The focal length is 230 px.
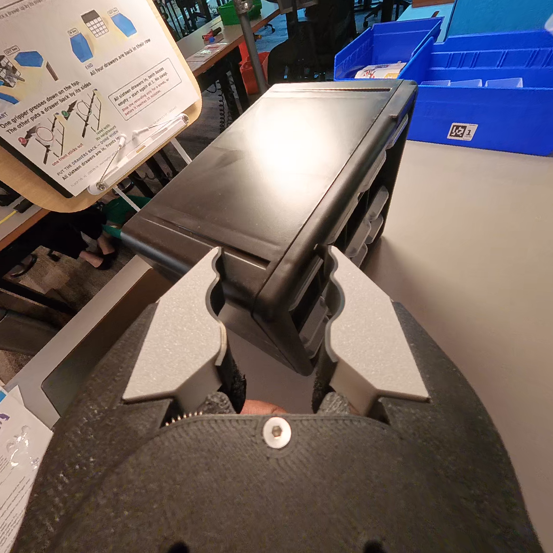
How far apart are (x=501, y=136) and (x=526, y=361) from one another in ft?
1.282

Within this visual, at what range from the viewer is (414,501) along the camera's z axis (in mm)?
41

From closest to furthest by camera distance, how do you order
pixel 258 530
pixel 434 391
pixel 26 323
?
1. pixel 258 530
2. pixel 434 391
3. pixel 26 323

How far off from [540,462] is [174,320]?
0.354 metres

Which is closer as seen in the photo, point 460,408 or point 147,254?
point 460,408

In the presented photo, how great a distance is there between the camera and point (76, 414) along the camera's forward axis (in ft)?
0.188

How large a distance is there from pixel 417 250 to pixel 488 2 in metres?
0.745

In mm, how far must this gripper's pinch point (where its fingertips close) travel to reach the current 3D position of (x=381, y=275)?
257

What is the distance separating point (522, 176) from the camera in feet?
1.277

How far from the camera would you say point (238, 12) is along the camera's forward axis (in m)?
0.508

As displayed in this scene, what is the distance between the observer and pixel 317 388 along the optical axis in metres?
0.290

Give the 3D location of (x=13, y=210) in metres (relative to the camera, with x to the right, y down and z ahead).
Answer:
(-1.337, -0.333, 1.180)

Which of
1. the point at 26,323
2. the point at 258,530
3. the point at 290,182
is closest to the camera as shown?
the point at 258,530

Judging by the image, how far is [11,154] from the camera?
29.3 cm

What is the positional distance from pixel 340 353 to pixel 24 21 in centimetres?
49.5

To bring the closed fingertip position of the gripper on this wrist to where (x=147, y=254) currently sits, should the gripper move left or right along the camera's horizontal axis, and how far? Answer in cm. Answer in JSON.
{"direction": "left", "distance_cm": 9.9}

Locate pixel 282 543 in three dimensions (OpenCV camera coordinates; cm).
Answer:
(0.1, 4.3, 3.7)

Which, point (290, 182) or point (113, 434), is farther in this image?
point (290, 182)

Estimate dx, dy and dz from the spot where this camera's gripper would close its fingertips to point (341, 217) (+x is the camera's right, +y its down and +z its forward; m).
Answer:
(0.046, -0.026, 0.011)

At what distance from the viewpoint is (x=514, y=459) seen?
8.79 inches

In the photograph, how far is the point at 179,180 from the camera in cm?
20.9

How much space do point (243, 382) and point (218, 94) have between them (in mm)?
3668

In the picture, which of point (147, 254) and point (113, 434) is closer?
point (113, 434)

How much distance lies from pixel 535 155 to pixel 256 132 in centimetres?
51.0

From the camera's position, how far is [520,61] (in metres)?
0.453

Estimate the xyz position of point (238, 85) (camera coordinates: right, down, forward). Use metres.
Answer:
(-0.338, -1.690, 2.052)

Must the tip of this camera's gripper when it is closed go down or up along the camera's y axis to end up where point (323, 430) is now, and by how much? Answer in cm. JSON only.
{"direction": "down", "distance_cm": 5.0}
